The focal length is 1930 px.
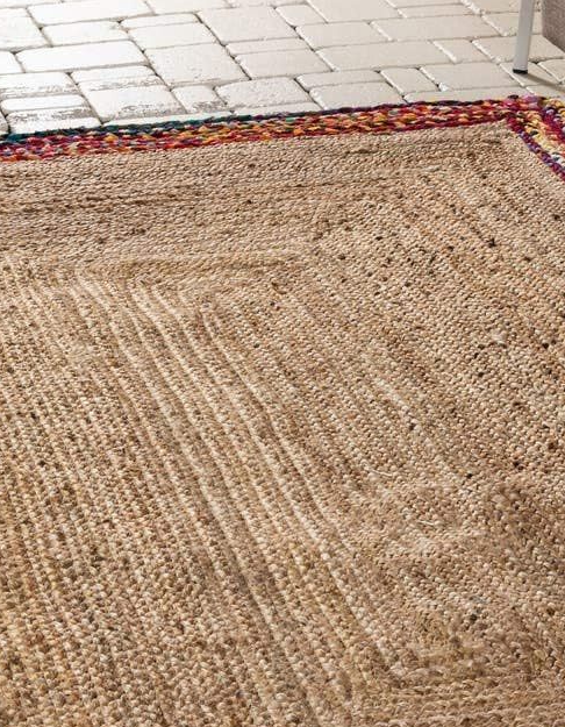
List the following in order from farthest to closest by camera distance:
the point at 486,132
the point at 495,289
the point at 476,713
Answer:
the point at 486,132, the point at 495,289, the point at 476,713

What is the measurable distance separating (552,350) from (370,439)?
394mm

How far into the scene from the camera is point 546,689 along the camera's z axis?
1.99 meters

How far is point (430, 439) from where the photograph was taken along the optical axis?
249 centimetres

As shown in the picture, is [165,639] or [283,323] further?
[283,323]

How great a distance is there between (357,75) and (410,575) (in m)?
1.81

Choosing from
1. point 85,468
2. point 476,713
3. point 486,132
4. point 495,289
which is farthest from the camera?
point 486,132

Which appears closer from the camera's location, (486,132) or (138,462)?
(138,462)

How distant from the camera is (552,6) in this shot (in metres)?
3.36

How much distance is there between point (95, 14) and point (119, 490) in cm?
201

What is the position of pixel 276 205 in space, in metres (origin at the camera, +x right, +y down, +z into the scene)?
(-0.01, -0.26, 3.15)

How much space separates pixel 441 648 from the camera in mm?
2052

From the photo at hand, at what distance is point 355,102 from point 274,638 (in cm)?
179

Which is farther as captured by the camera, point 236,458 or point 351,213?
point 351,213

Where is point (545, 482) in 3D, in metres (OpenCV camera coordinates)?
(0.33, 0.15, 2.40)

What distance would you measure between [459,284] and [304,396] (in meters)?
0.45

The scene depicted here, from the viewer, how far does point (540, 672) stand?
2.02 meters

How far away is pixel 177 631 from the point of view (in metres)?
2.07

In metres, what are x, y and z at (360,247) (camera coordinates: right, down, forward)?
(0.12, -0.18, 3.02)

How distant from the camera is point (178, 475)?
7.79 ft

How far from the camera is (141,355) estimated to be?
2.67 m

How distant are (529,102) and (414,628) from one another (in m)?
1.78

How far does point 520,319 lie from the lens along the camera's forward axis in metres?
2.83
